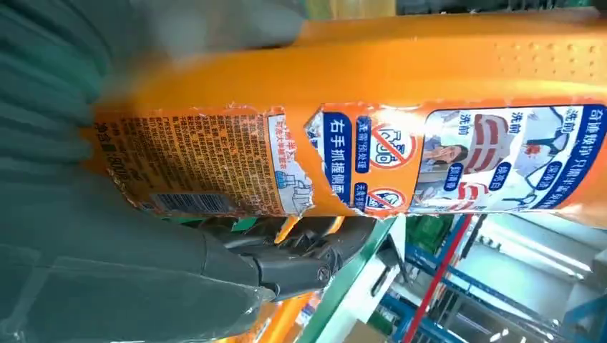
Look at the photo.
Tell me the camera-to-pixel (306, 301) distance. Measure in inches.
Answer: 18.2
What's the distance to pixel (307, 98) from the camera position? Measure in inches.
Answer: 3.3
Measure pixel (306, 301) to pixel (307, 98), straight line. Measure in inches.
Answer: 17.1
